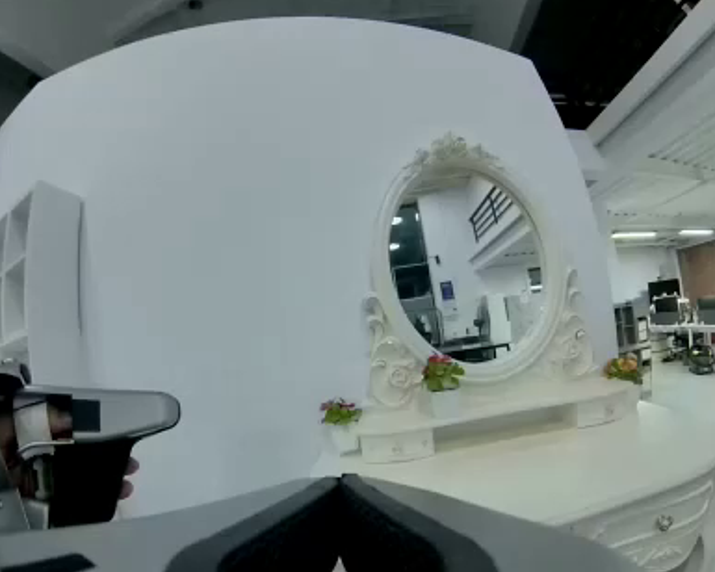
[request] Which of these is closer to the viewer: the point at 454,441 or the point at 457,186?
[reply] the point at 454,441
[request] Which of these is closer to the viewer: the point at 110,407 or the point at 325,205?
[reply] the point at 110,407
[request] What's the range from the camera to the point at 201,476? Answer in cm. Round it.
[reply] 71 centimeters
